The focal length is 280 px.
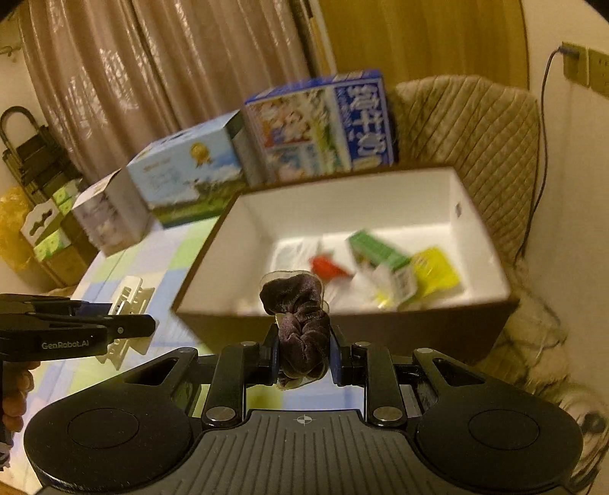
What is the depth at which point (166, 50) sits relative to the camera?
3.420 feet

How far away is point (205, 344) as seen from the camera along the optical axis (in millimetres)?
330

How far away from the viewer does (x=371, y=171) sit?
39.0 centimetres

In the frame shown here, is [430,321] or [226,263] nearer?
[430,321]

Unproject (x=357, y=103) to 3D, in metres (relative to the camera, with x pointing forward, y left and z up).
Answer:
(0.467, -0.102, 0.300)

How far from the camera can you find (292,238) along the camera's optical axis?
20.03 inches

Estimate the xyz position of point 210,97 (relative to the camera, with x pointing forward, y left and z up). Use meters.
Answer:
(1.261, 0.487, 0.878)

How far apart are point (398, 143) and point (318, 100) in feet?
0.630

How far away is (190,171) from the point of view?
1.844 feet

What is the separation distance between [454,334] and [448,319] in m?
0.028

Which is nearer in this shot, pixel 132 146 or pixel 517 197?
pixel 517 197

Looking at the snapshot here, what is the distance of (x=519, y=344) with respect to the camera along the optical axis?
21.06 inches

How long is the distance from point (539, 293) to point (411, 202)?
577mm

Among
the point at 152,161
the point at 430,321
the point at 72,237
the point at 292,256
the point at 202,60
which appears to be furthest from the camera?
the point at 202,60

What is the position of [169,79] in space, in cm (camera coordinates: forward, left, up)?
(114.6, 70.0, 96.9)

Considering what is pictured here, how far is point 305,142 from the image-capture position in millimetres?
554

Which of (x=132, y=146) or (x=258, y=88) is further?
(x=132, y=146)

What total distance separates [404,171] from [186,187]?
0.466 metres

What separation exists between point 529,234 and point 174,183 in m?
0.967

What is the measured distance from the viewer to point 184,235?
0.631 metres

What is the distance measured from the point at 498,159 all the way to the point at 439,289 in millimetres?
473

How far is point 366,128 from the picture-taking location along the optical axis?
0.501 metres

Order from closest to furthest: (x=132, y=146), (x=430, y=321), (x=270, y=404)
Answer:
(x=430, y=321) < (x=270, y=404) < (x=132, y=146)
